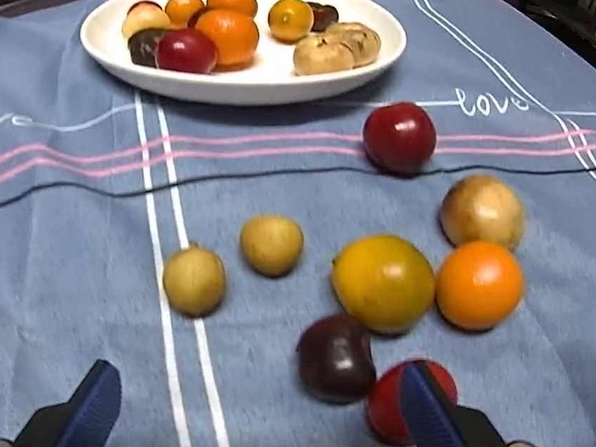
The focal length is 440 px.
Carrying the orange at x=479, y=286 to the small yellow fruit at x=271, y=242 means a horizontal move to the left in the frame.
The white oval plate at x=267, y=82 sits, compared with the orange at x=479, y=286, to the left in the photo.
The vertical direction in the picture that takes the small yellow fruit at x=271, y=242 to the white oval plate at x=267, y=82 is up.
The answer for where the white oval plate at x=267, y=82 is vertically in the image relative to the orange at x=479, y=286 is up.
